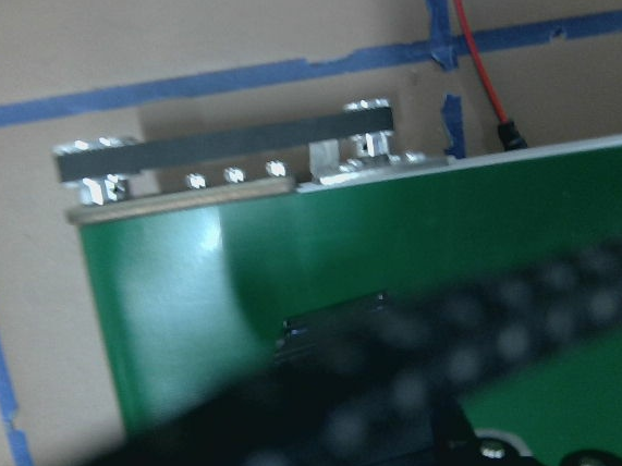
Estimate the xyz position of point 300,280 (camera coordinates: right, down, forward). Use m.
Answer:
(-0.004, 0.017, 0.178)

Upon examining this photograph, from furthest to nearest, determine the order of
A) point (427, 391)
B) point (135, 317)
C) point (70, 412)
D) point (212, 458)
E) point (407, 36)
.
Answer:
1. point (70, 412)
2. point (407, 36)
3. point (135, 317)
4. point (427, 391)
5. point (212, 458)

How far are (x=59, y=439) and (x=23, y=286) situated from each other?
0.084 meters

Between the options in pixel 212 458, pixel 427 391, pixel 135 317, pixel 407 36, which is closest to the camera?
pixel 212 458

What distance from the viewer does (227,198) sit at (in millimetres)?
172

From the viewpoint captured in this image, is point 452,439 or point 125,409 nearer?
point 452,439

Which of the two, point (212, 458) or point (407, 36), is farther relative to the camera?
point (407, 36)

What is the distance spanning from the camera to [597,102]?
0.769 ft

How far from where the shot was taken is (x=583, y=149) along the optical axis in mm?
168

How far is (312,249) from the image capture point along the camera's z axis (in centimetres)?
17.6

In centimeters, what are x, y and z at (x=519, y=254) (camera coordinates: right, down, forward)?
(7.3, 0.7, 17.5)

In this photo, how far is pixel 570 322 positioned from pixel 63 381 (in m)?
0.239

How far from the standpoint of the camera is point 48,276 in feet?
0.829

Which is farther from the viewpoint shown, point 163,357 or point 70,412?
point 70,412

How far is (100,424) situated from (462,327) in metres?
0.201

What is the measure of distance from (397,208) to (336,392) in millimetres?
64

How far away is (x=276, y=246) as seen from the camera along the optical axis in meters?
0.176

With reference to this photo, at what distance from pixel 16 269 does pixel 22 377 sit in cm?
5.8

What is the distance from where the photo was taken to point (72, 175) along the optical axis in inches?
6.79

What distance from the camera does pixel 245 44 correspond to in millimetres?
231

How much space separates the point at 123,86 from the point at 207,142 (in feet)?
0.266

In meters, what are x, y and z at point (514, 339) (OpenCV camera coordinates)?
(0.069, 0.036, 0.171)

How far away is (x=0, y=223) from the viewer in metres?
0.248
